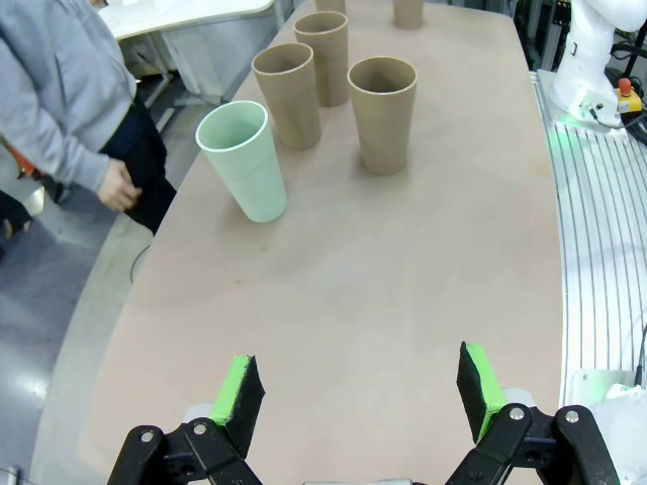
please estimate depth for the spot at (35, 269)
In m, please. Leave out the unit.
1.74
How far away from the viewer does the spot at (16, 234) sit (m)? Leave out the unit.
1.92
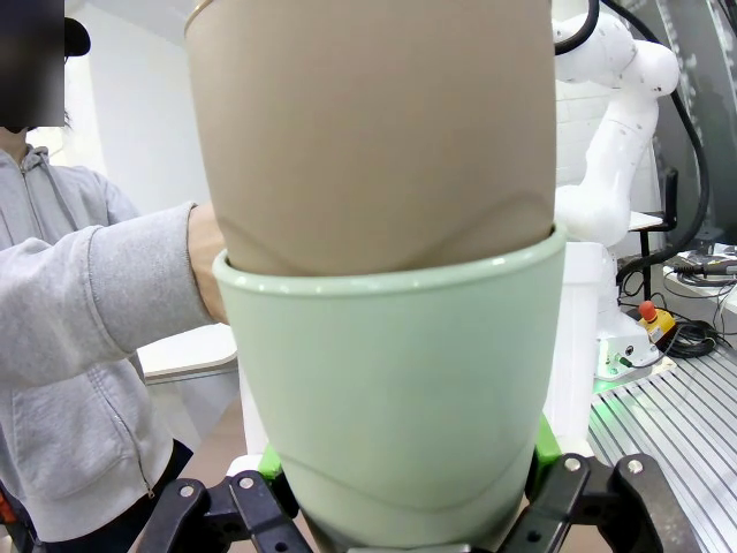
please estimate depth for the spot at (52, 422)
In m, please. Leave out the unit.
0.43
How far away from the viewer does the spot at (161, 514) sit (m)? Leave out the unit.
0.08
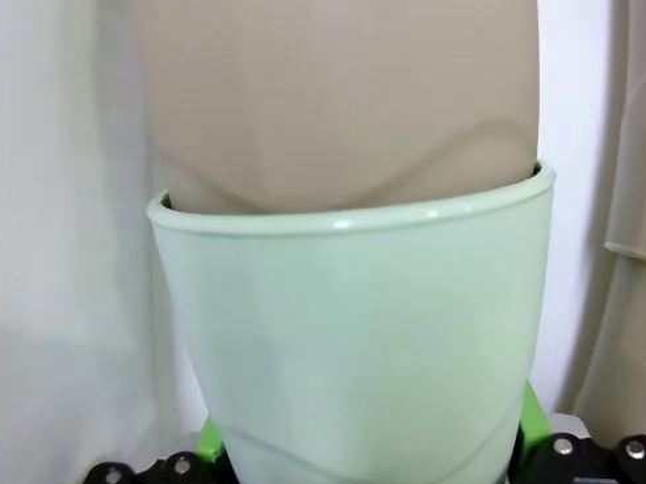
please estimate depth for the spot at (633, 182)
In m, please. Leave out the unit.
0.13
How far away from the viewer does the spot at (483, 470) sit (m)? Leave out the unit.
0.09
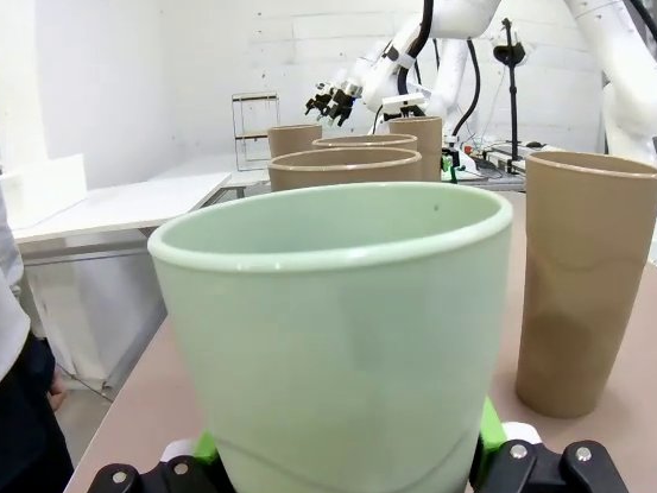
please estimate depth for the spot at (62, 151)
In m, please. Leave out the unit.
1.60
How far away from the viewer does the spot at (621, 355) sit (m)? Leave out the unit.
0.29
